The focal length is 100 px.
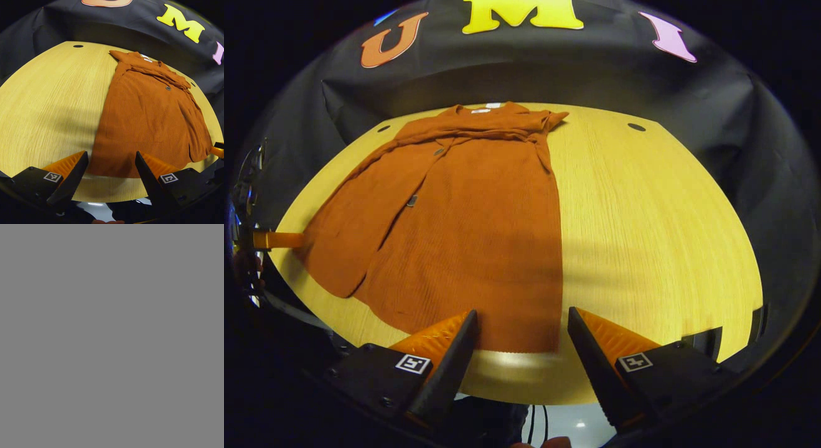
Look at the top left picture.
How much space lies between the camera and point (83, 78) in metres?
0.239

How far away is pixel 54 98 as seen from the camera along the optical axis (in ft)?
0.589

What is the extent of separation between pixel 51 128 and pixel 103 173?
0.389 feet

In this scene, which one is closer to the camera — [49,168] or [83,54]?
[49,168]

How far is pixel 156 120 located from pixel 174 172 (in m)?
0.155

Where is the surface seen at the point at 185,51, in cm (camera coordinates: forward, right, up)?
(41.7, 50.0, 48.2)

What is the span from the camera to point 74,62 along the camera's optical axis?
0.917 ft

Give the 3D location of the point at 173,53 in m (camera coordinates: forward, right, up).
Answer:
(0.466, 0.415, 0.459)

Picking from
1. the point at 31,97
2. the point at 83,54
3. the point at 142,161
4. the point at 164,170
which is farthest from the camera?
the point at 83,54

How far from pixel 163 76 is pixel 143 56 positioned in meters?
0.311

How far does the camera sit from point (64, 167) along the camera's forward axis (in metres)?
0.085

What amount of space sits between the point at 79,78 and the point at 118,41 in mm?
468

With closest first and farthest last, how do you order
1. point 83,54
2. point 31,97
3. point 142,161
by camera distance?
1. point 142,161
2. point 31,97
3. point 83,54

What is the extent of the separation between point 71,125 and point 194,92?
2.215ft

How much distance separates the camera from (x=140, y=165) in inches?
4.30

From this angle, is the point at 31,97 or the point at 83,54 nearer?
the point at 31,97

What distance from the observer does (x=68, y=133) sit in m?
0.148

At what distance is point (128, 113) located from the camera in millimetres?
199

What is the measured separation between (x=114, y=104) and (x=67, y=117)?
0.097 metres

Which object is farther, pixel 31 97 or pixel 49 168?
pixel 31 97

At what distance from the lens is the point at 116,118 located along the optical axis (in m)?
0.185

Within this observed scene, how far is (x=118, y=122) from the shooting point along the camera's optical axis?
18.1cm

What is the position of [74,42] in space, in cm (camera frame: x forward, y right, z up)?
(43.0, -22.8, 47.6)
